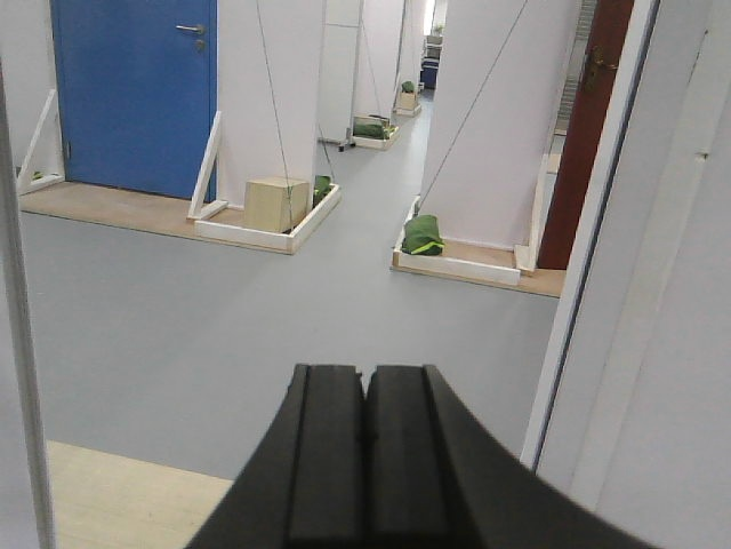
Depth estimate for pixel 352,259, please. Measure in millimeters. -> 2912 mm
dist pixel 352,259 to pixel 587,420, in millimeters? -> 2426 mm
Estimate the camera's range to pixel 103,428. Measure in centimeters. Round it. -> 158 cm
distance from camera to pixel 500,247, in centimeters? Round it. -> 325 cm
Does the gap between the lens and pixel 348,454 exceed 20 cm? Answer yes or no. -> no
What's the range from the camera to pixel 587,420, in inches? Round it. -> 20 in
